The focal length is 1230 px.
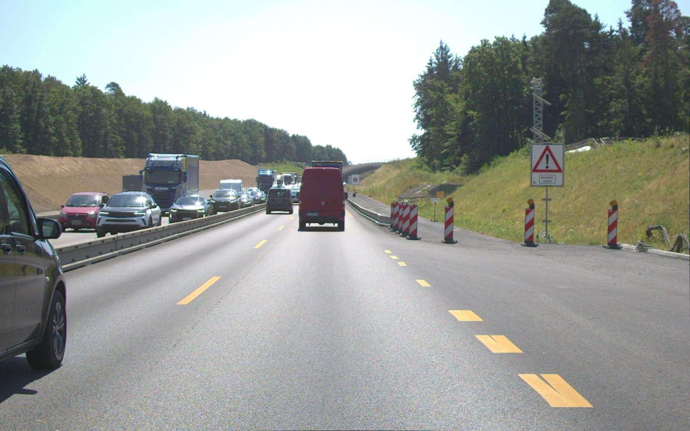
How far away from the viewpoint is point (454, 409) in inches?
351

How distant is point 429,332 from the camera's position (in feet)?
45.7

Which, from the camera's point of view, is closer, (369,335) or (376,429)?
(376,429)

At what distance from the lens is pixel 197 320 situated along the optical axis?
1494cm

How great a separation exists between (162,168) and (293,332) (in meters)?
64.1

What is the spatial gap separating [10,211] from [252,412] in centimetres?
239

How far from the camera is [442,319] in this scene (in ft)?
50.3

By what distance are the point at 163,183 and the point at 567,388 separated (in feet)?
225

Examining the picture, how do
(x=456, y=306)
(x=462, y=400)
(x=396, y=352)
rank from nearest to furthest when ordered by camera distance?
1. (x=462, y=400)
2. (x=396, y=352)
3. (x=456, y=306)

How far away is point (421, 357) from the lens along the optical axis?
11657 millimetres

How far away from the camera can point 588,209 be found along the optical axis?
52.8 metres

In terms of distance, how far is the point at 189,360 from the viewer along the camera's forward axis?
11.4 meters

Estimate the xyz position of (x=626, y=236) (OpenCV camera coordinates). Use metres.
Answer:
(8.65, 0.78, 37.53)

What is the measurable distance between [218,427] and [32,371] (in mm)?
2194

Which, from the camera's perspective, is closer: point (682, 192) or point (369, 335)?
point (369, 335)

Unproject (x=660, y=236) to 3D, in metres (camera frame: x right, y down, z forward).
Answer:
(9.77, 0.79, 37.84)

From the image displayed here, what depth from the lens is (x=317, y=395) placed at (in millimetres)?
9427

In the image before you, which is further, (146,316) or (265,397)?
(146,316)

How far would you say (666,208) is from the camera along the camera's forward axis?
138ft

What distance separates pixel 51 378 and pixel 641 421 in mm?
4765

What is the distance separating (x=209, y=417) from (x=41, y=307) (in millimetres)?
1985

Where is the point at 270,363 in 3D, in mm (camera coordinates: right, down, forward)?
(-657, 1368, 11135)

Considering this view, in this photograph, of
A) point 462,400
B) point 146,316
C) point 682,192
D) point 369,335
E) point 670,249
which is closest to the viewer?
point 462,400
